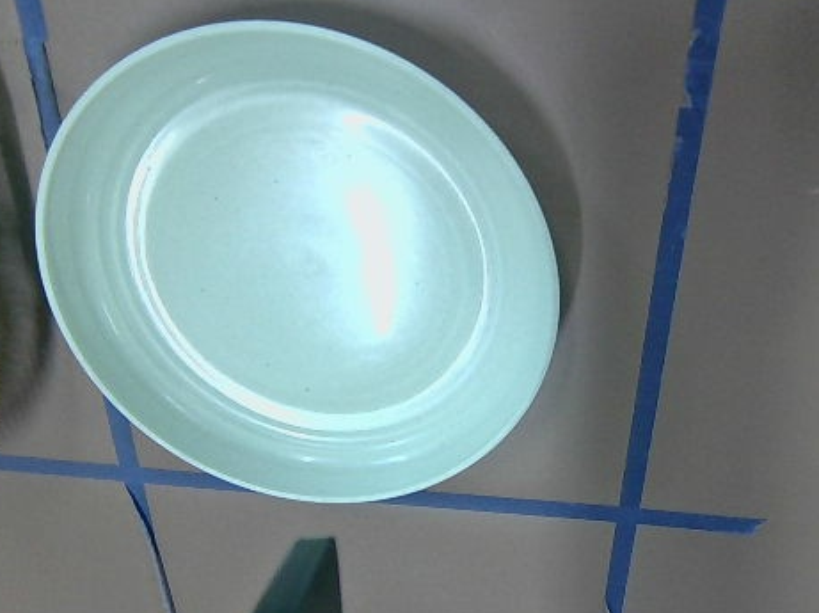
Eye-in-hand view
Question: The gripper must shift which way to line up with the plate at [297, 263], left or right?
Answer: left

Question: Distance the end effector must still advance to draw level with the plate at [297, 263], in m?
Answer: 0.176 m

